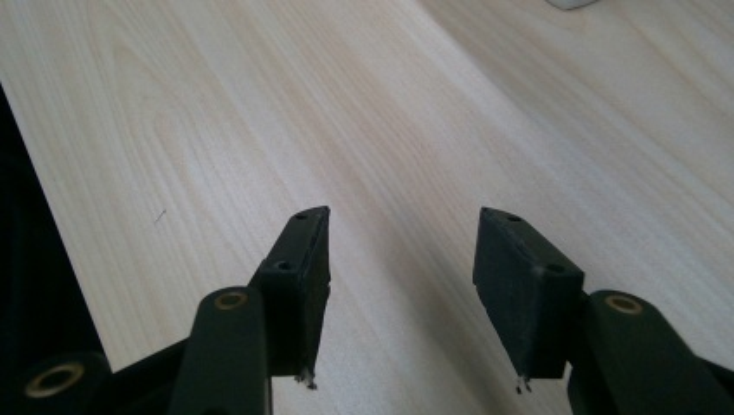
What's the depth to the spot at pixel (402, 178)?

0.149 meters

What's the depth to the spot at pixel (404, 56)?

0.160 meters

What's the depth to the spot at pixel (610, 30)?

0.143 meters

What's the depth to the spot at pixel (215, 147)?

0.171 meters

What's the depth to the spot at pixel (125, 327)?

0.163 meters

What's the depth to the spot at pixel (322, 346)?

0.143 meters

